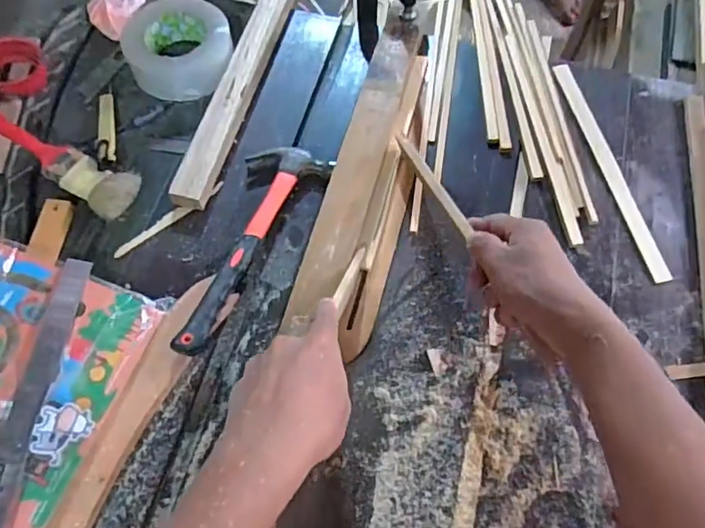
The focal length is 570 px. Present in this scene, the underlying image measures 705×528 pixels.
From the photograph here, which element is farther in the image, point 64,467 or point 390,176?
point 390,176

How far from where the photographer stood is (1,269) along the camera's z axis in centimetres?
57.6

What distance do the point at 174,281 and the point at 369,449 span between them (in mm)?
268

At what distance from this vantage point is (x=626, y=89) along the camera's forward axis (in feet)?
2.404

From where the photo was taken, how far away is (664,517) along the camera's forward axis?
0.334m

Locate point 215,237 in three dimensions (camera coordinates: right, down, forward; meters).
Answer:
(-0.152, -0.030, 0.636)

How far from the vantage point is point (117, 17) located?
0.759 metres

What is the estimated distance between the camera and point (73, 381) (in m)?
0.534

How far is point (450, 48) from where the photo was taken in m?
0.757

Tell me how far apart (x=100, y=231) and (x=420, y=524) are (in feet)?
1.471

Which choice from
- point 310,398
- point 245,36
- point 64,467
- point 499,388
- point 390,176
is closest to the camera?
point 310,398

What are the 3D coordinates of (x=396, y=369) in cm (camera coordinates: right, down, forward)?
(4.4, 10.5, 57.0)

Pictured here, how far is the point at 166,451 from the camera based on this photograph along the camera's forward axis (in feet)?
1.764

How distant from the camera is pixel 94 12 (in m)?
0.764

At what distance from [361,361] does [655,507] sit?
297mm

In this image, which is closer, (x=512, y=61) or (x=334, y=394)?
(x=334, y=394)

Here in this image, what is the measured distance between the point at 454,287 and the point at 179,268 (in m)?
0.295

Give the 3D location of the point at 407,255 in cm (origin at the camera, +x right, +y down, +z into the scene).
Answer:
(6.0, -0.9, 62.6)

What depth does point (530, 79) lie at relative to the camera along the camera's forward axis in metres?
0.734

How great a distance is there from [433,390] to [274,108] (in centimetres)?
39.8

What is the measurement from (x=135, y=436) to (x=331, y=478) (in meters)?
0.188

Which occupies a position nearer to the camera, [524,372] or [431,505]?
[431,505]

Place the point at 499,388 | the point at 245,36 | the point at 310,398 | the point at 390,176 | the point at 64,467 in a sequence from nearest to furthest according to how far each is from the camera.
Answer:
1. the point at 310,398
2. the point at 64,467
3. the point at 499,388
4. the point at 390,176
5. the point at 245,36
